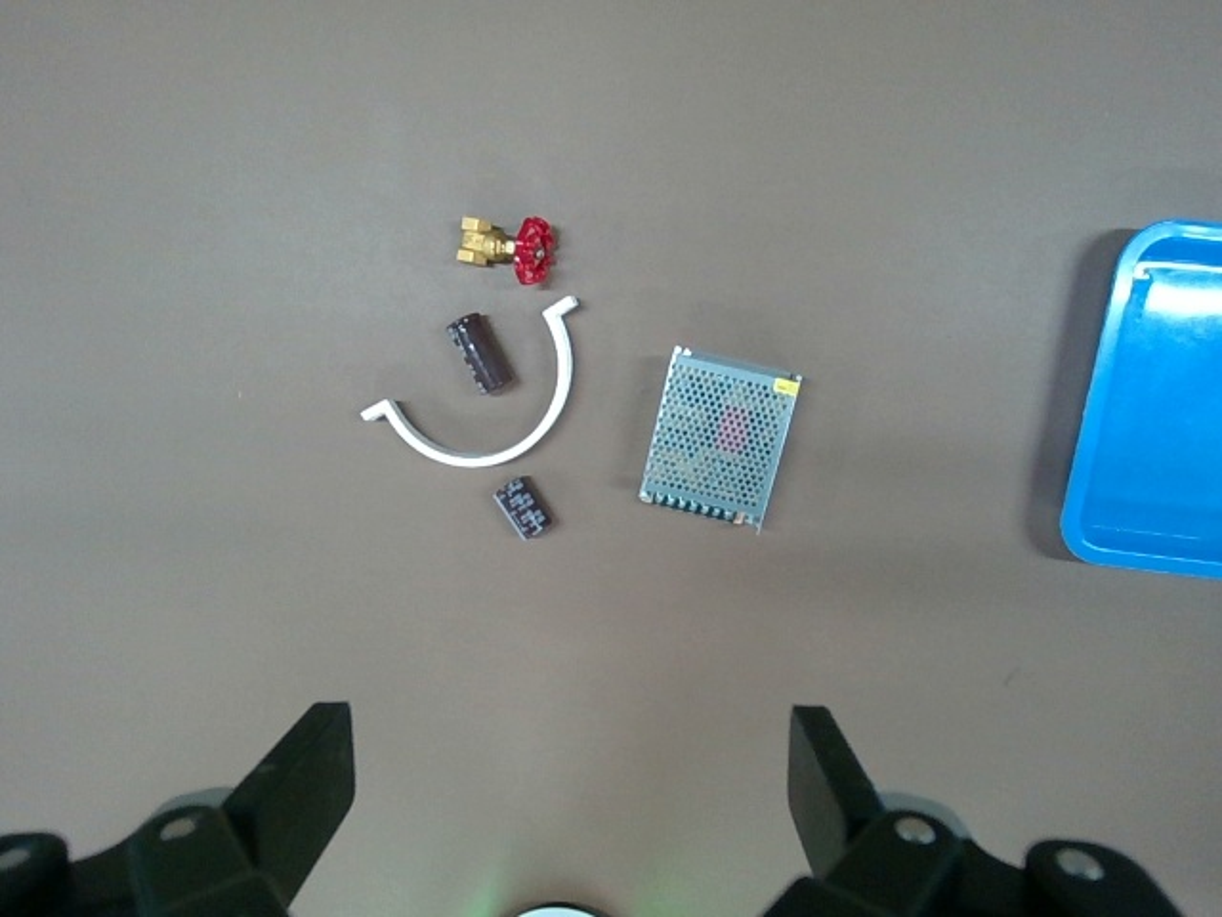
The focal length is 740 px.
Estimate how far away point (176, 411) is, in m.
0.637
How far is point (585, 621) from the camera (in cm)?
64.7
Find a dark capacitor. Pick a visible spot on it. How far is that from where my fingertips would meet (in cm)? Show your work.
Where the fingertips would meet: at (570, 746), depth ≈ 16.4 cm
Dark capacitor: at (472, 339), depth ≈ 58.6 cm
Forward = object depth - fingertip depth = 58.6 - 16.4 = 42.2 cm
Right of the fingertips ≈ -10.4 cm
Down from the fingertips ≈ -16.3 cm
Straight-line distance = √(forward² + right² + down²) = √(42.2² + (-10.4)² + (-16.3)²) = 46.4 cm
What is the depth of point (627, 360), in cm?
60.6
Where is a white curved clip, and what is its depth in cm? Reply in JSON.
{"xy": [379, 411], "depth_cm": 60.3}
